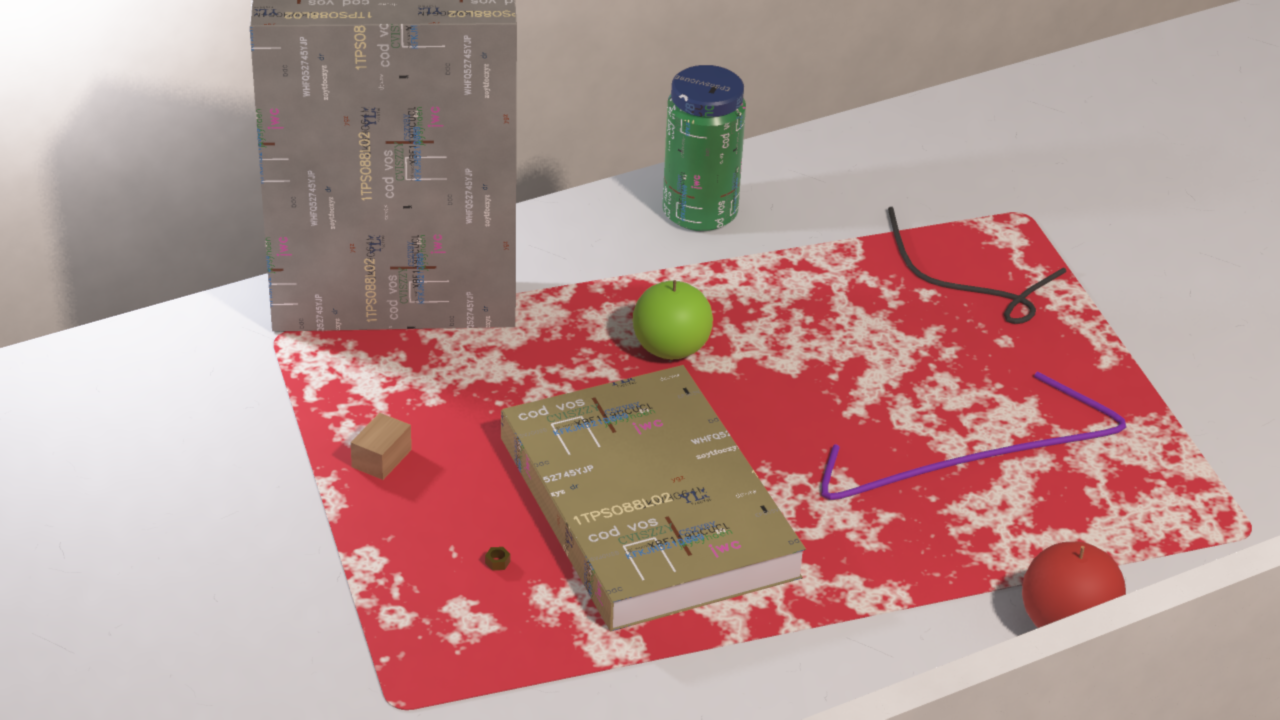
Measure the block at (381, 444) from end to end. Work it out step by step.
Real size ≈ 4.9 cm
Edges: (359, 469), (403, 422)
Size in pixels = √((403 - 359)² + (469 - 422)²) = 64 px
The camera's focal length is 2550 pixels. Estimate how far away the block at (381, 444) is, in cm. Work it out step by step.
Depth = focal length × real size / size in pixels = 2550 × 4.9 / 64 = 195.2 cm
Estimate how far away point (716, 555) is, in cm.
182.7
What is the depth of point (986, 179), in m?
2.252
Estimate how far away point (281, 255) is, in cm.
200.3
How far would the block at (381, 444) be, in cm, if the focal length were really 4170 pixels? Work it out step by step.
Depth = focal length × real size / size in pixels = 4170 × 4.9 / 64 = 319.3 cm
